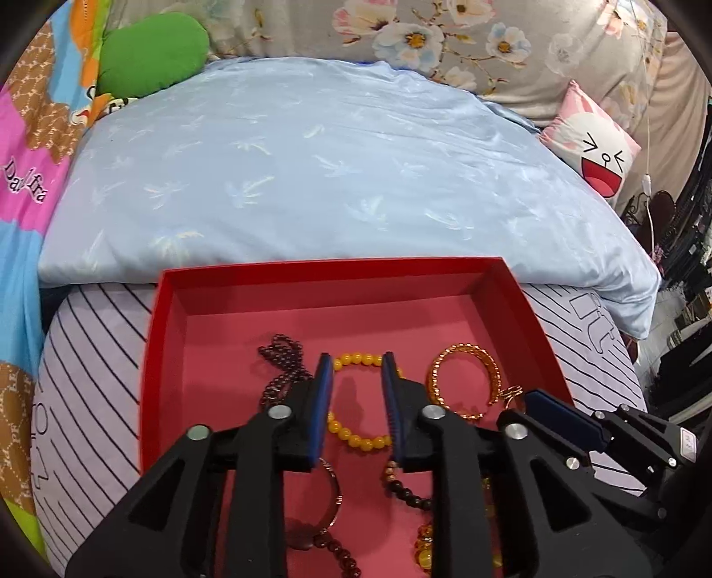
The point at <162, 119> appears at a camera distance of 28 cm.
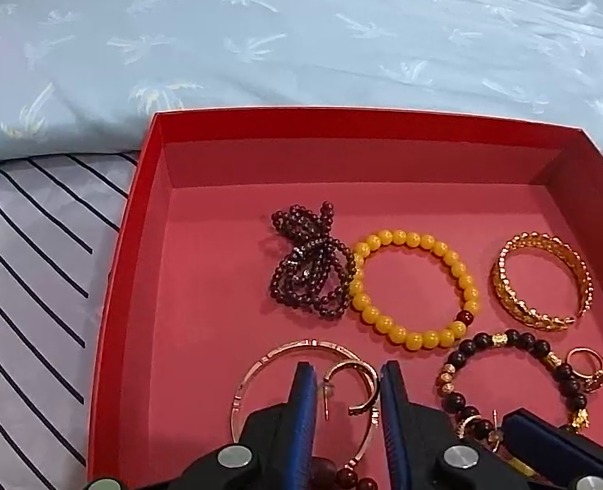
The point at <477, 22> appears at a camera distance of 33 cm.
